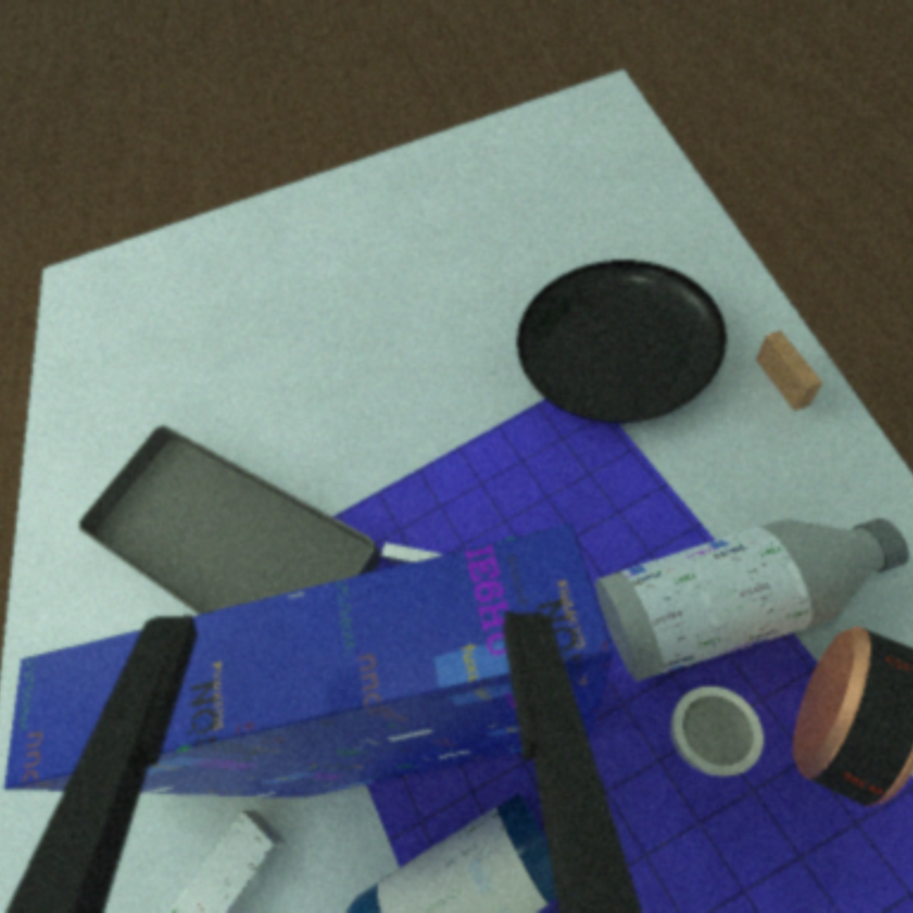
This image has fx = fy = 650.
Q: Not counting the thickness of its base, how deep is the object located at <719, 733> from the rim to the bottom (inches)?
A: ~1.3 in
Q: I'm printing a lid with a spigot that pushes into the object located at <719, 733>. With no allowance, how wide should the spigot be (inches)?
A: ~1.4 in
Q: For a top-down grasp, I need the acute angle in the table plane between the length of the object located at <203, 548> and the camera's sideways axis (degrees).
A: ~31°
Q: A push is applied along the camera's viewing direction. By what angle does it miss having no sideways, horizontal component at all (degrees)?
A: ~29°
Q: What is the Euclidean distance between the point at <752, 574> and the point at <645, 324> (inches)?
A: ~9.5 in
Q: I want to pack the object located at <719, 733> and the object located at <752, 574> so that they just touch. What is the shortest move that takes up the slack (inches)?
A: ~0.6 in
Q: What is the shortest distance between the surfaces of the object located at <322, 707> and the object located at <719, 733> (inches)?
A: ~1.8 in
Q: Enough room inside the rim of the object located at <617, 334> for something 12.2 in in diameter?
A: nope
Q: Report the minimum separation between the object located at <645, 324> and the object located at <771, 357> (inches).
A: ~0.9 in
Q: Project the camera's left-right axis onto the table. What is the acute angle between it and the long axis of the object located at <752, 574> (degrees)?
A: ~17°
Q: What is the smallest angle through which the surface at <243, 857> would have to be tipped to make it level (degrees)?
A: ~1°
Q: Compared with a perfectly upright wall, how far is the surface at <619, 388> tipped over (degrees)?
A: ~90°
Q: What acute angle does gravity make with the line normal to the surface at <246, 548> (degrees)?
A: ~0°
